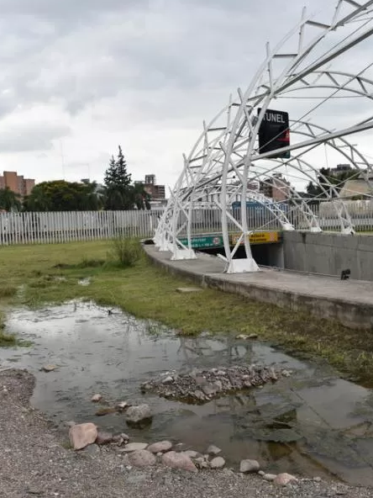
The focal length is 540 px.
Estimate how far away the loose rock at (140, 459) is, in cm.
417.6
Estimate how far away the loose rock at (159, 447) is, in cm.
441.4
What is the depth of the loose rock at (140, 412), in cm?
513.7
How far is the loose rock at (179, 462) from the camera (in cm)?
409.4
